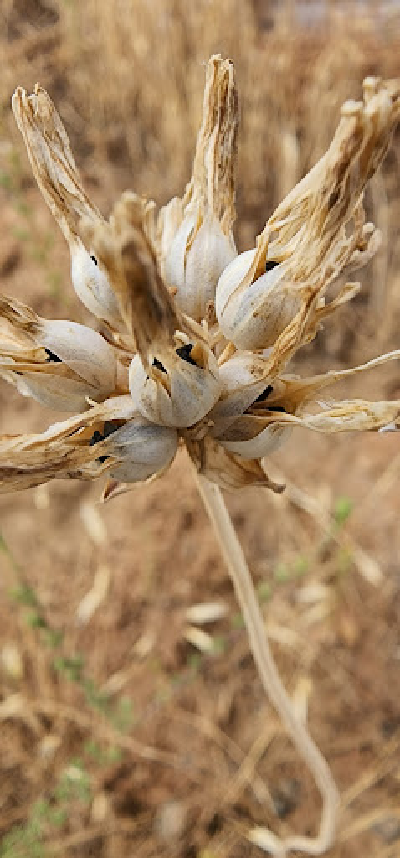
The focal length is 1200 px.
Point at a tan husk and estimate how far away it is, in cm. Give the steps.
Location: (206, 200)
Opposite edges: (189, 314), (226, 62)
Size in the image = sqrt((226 - 189)^2 + (314 - 62)^2) = 255 px
Physical size: about 2.2 cm
Depth = focal length * physical size / size in the image = 1200 * 2.2 / 255 = 10.4 cm
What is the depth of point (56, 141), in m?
0.104
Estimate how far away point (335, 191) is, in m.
0.092
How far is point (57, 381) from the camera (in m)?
0.100
